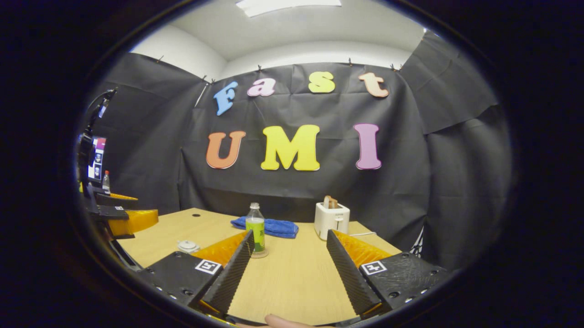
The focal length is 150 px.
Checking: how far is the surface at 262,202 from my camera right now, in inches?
32.5

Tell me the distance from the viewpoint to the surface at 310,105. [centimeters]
86.2

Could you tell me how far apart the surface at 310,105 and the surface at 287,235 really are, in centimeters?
86.5

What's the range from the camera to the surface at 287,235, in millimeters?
580

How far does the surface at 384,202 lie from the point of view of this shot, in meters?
0.702

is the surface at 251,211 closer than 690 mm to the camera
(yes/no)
yes

